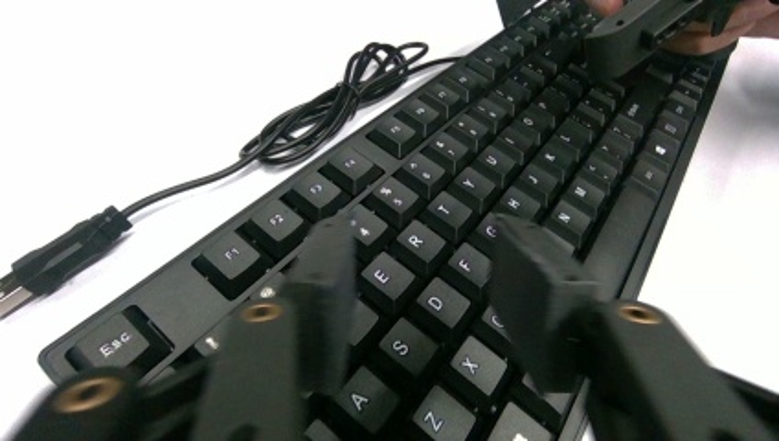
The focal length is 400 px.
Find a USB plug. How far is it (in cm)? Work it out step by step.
Position in the image: (56, 261)
Edges: (49, 243), (68, 276)
Size in pixels = √((68 - 49)² + (276 - 243)²) = 38 px
Real size ≈ 1.3 cm
Distance = focal length × real size / size in pixels = 400 × 1.3 / 38 = 13.7 cm
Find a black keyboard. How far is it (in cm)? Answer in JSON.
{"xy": [550, 147], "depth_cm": 18.5}
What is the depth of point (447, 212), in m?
0.150
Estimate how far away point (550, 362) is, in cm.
7.4
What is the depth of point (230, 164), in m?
0.178
